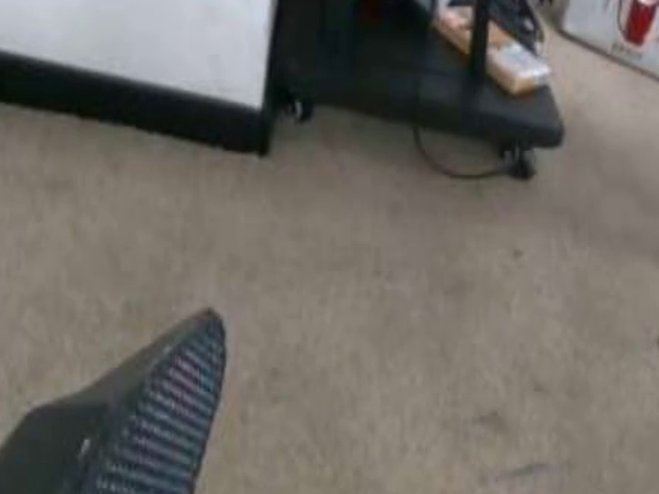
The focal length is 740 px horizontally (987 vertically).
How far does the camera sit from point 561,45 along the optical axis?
1.37 m

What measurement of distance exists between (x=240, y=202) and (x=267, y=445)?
0.27 meters

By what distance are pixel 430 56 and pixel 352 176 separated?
205mm

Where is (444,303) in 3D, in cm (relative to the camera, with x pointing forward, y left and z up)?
(80.0, -13.1, -4.8)

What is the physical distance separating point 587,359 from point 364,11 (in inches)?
20.29

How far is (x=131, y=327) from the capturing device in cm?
70.8

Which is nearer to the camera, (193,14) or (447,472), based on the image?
(447,472)

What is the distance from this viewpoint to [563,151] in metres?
1.09

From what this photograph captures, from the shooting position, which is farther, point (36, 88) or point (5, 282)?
point (36, 88)

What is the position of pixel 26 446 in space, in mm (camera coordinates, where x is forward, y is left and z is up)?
(92, 34, -17)

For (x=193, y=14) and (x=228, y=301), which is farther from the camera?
(x=193, y=14)

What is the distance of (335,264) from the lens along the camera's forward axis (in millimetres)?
811

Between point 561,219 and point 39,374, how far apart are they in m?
0.64

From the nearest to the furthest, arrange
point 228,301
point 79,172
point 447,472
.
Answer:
point 447,472 < point 228,301 < point 79,172

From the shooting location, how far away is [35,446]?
0.299 feet

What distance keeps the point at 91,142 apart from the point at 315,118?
0.28m

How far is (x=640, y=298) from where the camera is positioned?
87.0cm

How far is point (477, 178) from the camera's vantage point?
0.99 meters

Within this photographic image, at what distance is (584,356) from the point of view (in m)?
0.78

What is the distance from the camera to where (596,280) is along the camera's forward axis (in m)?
0.88

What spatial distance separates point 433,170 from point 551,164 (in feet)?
0.67

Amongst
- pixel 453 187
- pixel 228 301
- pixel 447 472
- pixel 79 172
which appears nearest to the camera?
pixel 447 472

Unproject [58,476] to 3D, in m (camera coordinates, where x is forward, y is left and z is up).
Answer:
(0.084, 0.028, -0.019)
